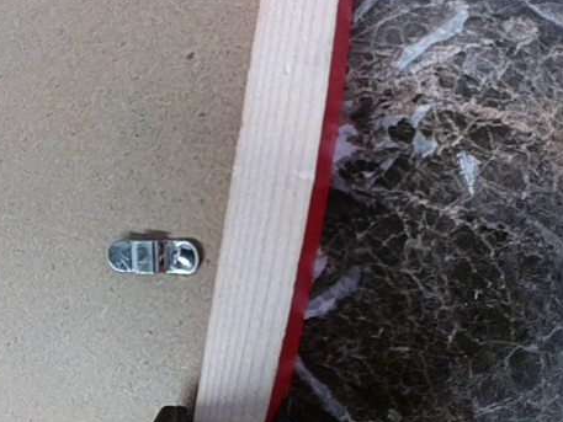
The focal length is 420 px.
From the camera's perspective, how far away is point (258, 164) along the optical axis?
3.23 inches

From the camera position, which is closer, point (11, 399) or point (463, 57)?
point (463, 57)

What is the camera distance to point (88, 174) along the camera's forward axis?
10.3 cm

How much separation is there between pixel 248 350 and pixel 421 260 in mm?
42

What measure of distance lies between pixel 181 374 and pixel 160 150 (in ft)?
0.181

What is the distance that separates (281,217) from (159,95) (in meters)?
0.045

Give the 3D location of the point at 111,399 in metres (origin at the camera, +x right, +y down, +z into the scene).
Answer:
(-0.046, 0.052, 0.102)

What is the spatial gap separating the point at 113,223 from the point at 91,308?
0.025 metres

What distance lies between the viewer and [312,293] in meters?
0.097

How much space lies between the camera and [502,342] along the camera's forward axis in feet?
0.279

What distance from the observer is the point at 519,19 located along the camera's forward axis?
0.271 ft

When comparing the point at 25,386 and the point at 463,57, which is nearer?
the point at 463,57

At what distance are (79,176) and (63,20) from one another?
5.0cm

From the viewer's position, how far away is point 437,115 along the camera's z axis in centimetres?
8.9

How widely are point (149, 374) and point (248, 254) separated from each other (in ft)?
0.149

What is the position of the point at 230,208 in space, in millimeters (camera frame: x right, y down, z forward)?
(-10, 0, 84)

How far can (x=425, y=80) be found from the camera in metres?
0.090

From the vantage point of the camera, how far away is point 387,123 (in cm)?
9.2

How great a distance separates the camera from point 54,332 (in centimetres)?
10.7

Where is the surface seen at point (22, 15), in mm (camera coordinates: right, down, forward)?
(-84, -66, 111)
